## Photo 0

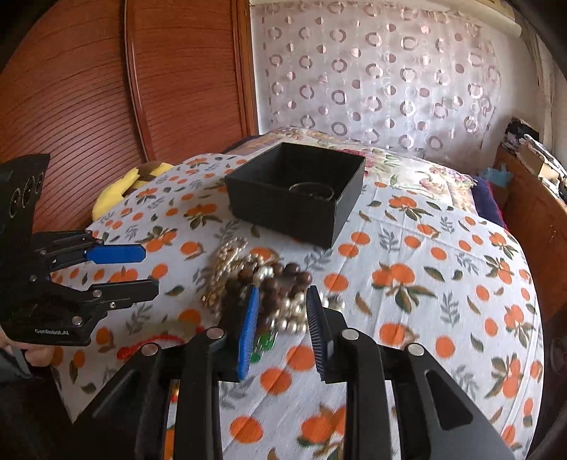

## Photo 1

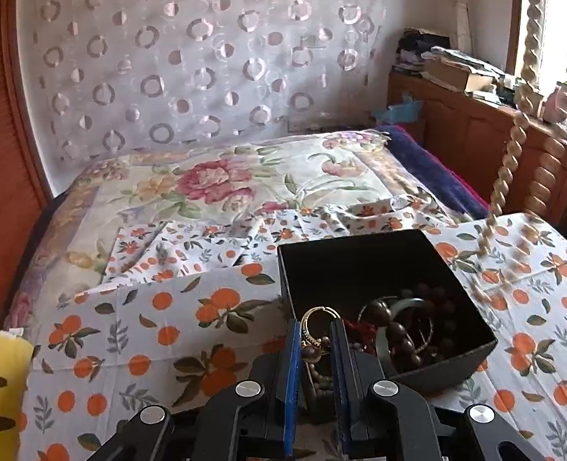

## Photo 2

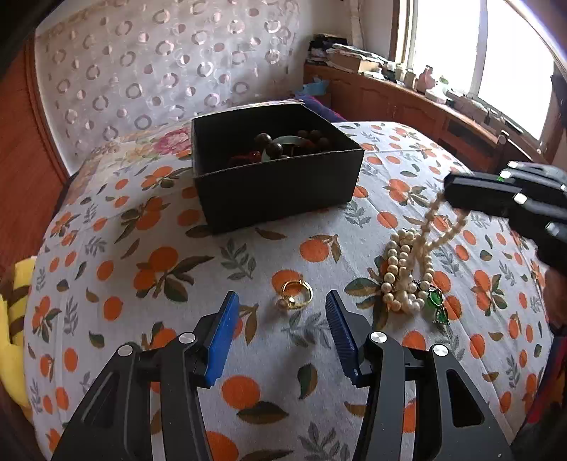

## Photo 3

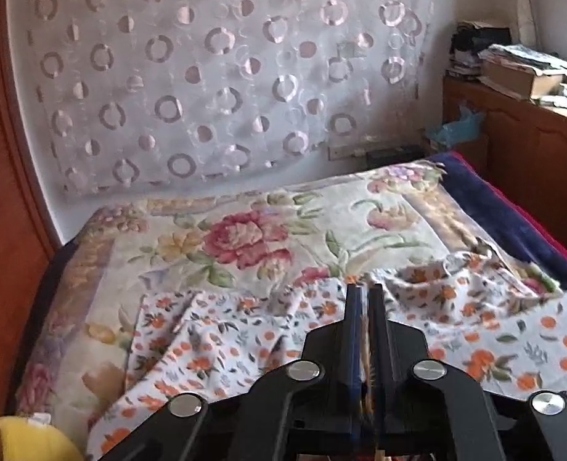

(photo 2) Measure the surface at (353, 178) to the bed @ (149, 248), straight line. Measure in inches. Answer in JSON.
{"estimate_in": 7.1}
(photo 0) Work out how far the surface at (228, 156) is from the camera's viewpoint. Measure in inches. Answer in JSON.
{"estimate_in": 17.0}
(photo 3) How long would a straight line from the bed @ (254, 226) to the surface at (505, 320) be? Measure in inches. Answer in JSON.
{"estimate_in": 35.6}
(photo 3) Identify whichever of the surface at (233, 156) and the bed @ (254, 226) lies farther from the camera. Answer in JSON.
{"estimate": "surface at (233, 156)"}
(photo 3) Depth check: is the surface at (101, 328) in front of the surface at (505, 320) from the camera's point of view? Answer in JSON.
{"estimate": false}
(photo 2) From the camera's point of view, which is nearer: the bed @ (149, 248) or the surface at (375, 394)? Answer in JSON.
{"estimate": "surface at (375, 394)"}
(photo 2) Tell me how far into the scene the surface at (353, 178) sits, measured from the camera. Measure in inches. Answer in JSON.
{"estimate_in": 6.7}
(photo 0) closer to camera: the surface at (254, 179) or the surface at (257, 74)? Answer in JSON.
{"estimate": "surface at (254, 179)"}
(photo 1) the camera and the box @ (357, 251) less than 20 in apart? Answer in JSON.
{"estimate": true}
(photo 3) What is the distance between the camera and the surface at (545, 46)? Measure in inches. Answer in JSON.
{"estimate_in": 60.6}
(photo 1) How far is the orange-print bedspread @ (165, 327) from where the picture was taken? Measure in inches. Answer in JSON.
{"estimate_in": 9.9}
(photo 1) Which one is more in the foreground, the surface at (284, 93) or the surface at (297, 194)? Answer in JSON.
{"estimate": "surface at (297, 194)"}
